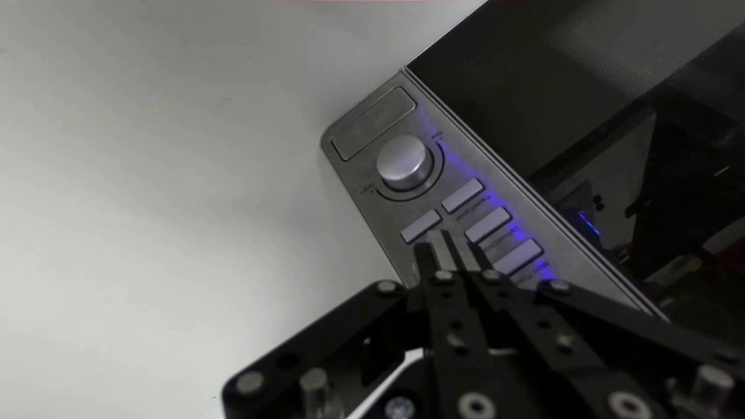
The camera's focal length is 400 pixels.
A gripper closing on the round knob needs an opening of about 3.1 centimetres.
